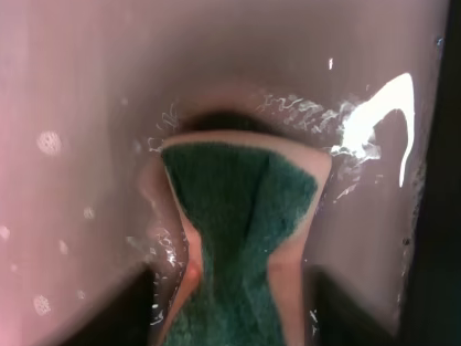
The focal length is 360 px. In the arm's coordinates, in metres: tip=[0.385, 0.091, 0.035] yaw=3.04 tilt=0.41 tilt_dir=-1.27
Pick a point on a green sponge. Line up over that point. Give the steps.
Green sponge: pixel (239, 202)
Spot straight below the gripper: (231, 281)
Offset right in the image ≈ 0.003 m
Offset up in the image ≈ 0.022 m
Image right, in the arm's axes = (cos(yaw), sin(yaw)) = (cos(3.04), sin(3.04)) = (-0.995, 0.101)
Image up, in the arm's axes = (-sin(yaw), cos(yaw)) = (-0.101, -0.995)
Move = offset right · image right + offset up · image up = 0.003 · (-0.995, 0.101) + 0.022 · (-0.101, -0.995) = (-0.005, -0.022) m
Goal = tip + move = (0.385, 0.091) + (-0.005, -0.022) = (0.380, 0.069) m
Distance to move = √((-0.005)² + (-0.022)²) = 0.023 m
Already lined up (within 0.02 m)? 0.023 ≥ 0.02, so no
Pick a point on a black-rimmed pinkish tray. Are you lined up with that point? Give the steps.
Black-rimmed pinkish tray: pixel (59, 86)
Spot straight below the gripper: (231, 281)
Offset right in the image ≈ -0.075 m
Offset up in the image ≈ 0.056 m
Image right, in the arm's axes = (cos(yaw), sin(yaw)) = (cos(3.04), sin(3.04)) = (-0.995, 0.101)
Image up, in the arm's axes = (-sin(yaw), cos(yaw)) = (-0.101, -0.995)
Move = offset right · image right + offset up · image up = -0.075 · (-0.995, 0.101) + 0.056 · (-0.101, -0.995) = (0.069, -0.063) m
Goal = tip + move = (0.385, 0.091) + (0.069, -0.063) = (0.454, 0.028) m
Distance to move = √(0.069² + (-0.063)²) = 0.093 m
Lined up (within 0.02 m)? 0.093 ≥ 0.02, so no
